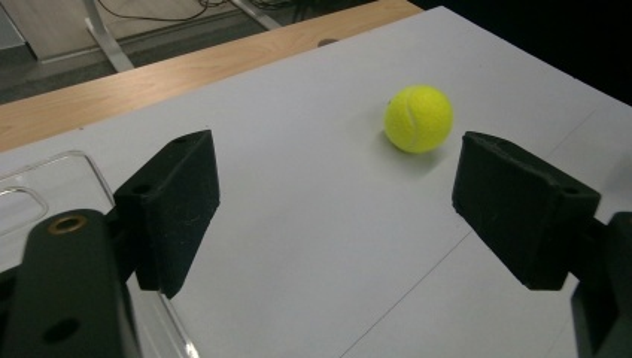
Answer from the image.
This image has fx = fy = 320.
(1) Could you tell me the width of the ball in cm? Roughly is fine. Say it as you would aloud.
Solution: six centimetres
